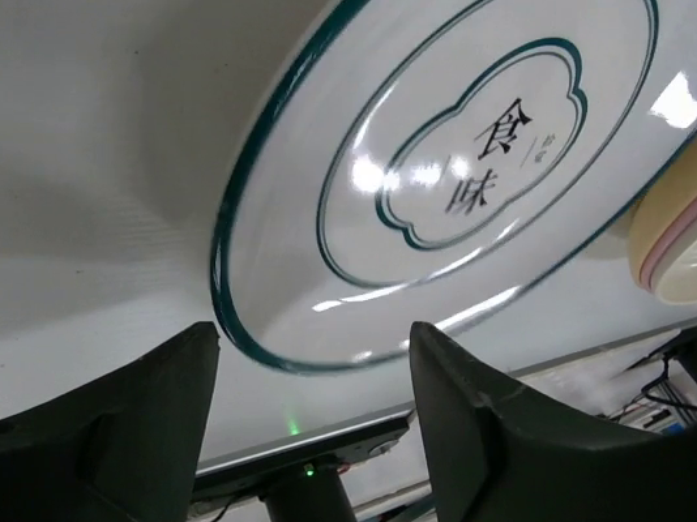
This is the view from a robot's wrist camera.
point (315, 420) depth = 341 mm
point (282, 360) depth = 227 mm
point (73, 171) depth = 112 mm
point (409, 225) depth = 180 mm
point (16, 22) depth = 84 mm
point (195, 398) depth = 125 mm
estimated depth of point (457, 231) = 200 mm
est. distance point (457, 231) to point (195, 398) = 119 mm
